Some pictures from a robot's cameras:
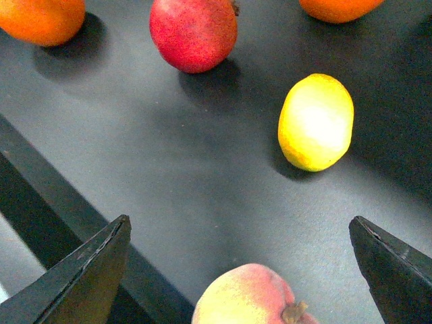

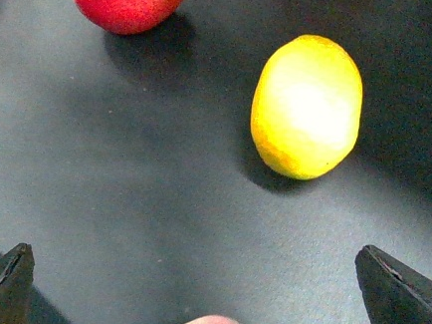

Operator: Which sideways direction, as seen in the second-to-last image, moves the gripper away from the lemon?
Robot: left
